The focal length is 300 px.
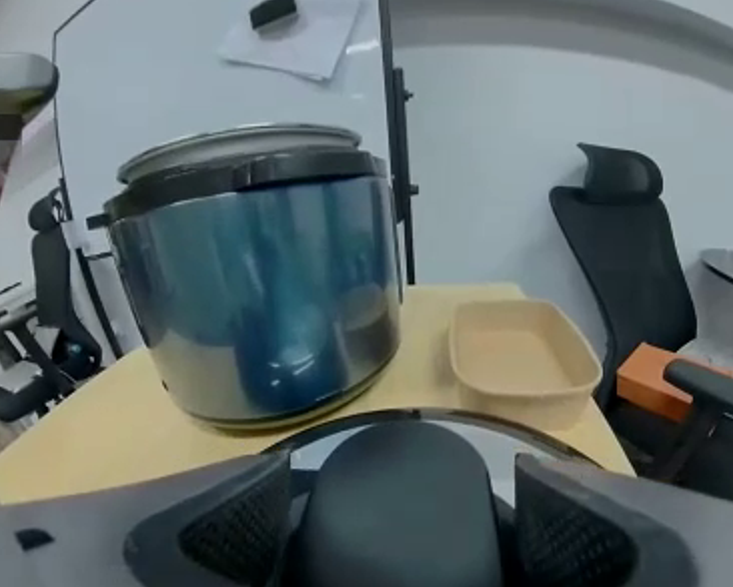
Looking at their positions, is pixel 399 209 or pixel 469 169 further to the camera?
pixel 469 169

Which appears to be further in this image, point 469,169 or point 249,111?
point 469,169

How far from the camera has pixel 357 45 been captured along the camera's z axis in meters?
0.537

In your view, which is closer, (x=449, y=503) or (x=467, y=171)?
(x=449, y=503)

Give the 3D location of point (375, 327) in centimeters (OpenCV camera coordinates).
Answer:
(0.7, 2.8, 24.3)

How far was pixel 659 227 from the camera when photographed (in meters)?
0.662

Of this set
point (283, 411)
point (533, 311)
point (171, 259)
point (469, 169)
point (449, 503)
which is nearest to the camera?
point (449, 503)

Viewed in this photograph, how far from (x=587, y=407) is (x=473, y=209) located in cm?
78.3

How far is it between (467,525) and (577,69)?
1102 millimetres

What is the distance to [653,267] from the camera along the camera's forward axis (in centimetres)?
62.3

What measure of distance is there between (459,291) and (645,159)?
2.573 feet

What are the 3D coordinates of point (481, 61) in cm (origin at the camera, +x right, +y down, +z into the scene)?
(31.2, -67.8, 71.8)

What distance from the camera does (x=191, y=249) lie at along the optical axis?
168 mm

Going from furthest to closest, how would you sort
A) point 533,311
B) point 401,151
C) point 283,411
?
point 401,151
point 533,311
point 283,411

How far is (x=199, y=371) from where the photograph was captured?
19.9cm

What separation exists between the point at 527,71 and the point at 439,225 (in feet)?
1.770

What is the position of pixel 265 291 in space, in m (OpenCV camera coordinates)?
(-0.063, -0.001, 0.185)

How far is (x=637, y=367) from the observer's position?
0.510 metres

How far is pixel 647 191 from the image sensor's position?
2.108 feet

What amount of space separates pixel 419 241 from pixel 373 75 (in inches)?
20.17

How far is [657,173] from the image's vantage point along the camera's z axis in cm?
62.9

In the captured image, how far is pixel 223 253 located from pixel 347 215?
82 mm

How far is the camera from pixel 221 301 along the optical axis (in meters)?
0.180
